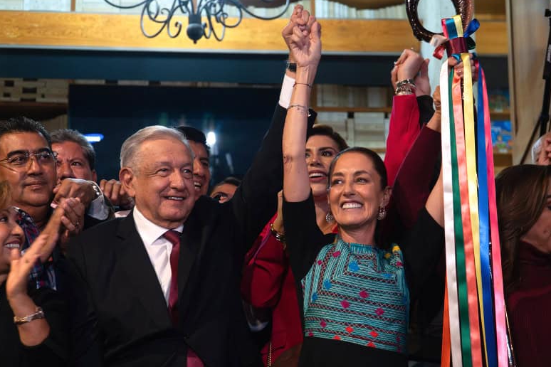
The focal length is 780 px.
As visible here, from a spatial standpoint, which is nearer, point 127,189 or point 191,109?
point 127,189

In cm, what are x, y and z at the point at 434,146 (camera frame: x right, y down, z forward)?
(45, -11, 220)

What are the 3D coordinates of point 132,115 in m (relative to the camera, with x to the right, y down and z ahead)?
(-1.39, -0.66, 7.60)

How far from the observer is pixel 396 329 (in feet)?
6.38

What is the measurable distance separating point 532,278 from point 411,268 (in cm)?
31

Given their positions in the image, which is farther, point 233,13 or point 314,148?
point 233,13

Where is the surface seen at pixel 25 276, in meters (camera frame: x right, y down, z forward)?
(-0.58, 0.22, 1.83)

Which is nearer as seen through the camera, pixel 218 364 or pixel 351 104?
pixel 218 364

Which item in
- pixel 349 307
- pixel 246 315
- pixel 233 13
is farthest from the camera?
pixel 233 13

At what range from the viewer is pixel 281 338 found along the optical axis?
225 centimetres

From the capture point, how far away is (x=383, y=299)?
6.41 feet

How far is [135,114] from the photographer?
25.0 feet

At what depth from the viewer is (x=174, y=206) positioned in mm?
2121

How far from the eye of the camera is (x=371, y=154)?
219 centimetres

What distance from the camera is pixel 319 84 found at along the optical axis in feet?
25.5

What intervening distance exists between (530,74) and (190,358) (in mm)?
2741

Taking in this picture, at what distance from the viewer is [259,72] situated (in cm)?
739

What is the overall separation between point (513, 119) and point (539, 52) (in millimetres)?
795

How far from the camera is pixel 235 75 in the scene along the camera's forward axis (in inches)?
290

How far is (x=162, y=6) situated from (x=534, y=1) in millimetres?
4291

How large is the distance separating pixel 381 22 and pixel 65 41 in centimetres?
299

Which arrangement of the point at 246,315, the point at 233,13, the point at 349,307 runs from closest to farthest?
the point at 349,307
the point at 246,315
the point at 233,13

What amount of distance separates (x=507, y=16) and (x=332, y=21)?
3114mm
